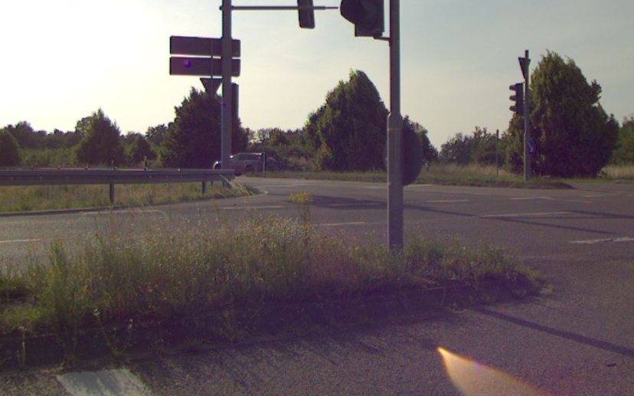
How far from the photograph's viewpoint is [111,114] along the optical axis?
75.2 m

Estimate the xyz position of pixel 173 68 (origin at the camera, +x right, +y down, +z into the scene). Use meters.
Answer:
(-4.93, -4.25, 25.29)

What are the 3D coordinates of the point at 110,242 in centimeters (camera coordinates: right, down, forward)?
(-183, 38, 659)

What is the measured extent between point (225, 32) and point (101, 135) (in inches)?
2038

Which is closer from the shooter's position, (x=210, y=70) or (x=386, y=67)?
(x=386, y=67)

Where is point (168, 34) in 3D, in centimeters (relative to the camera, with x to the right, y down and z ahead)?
(-508, -537, 2519)

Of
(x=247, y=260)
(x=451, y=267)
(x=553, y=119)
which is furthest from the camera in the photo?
(x=553, y=119)

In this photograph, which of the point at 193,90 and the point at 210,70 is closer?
the point at 210,70

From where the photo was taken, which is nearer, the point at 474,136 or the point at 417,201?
the point at 417,201

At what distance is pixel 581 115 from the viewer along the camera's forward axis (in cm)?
4595

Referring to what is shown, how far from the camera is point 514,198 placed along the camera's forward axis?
752 inches

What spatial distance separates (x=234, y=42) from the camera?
26.0m

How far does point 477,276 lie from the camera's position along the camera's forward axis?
7565 mm

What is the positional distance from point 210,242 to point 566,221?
8844 mm

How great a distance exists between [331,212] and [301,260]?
7825mm

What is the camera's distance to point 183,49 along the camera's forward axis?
2541 cm

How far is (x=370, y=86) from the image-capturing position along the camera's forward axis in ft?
189

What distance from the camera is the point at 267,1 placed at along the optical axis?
2599 cm

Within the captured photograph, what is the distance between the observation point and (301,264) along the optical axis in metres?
7.01

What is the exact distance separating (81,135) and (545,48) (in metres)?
45.8

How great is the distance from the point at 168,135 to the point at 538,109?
106 feet

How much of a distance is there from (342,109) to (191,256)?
5032 cm

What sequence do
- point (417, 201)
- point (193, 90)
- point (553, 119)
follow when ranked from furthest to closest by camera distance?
point (193, 90), point (553, 119), point (417, 201)
